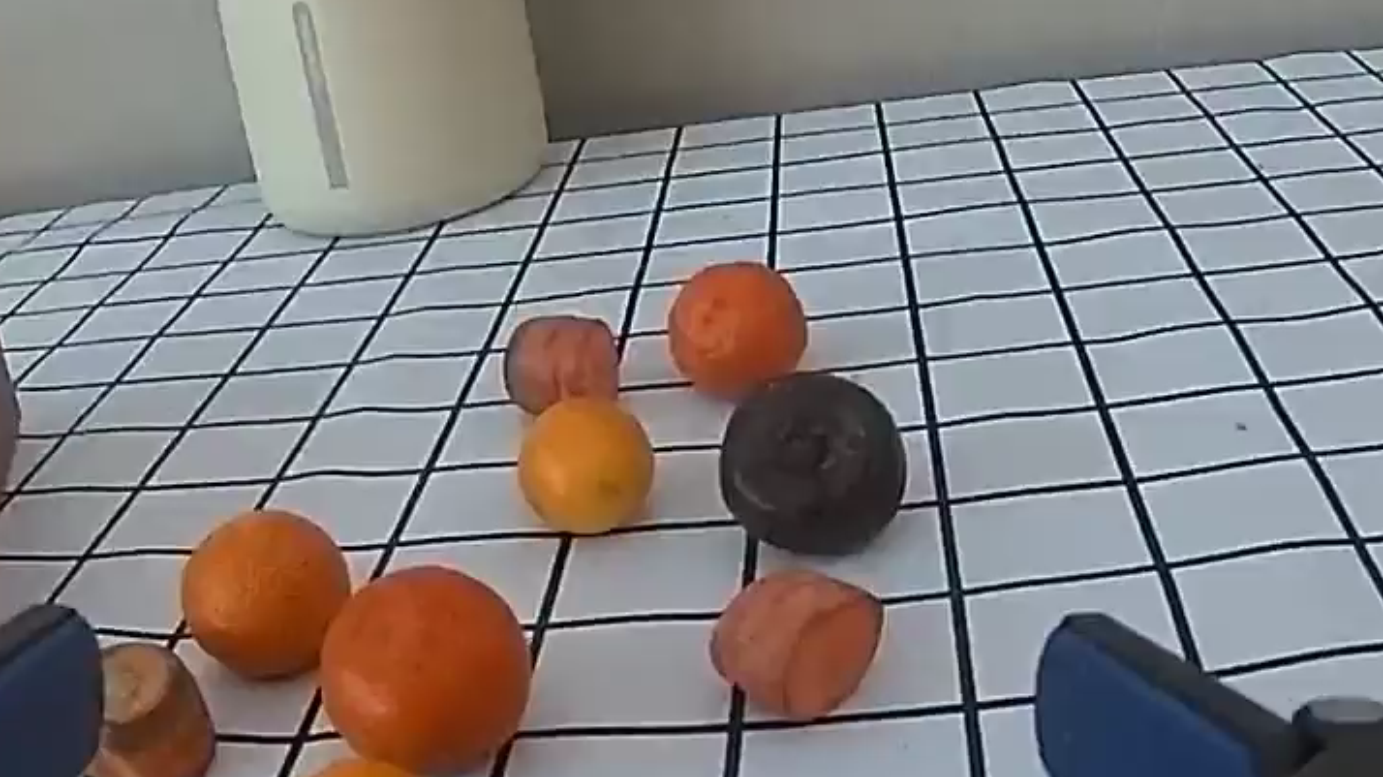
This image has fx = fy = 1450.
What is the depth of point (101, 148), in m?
0.776
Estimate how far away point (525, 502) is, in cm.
38.2
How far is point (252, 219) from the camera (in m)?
0.665
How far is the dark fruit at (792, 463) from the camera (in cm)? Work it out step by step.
Physical size ≈ 4.3 cm
Edge pixels: (721, 463), (905, 463)
Size in pixels = 905 - 721 = 184 px
Distance from the camera = focal length × physical size / size in pixels = 1450 × 4.3 / 184 = 33.9 cm
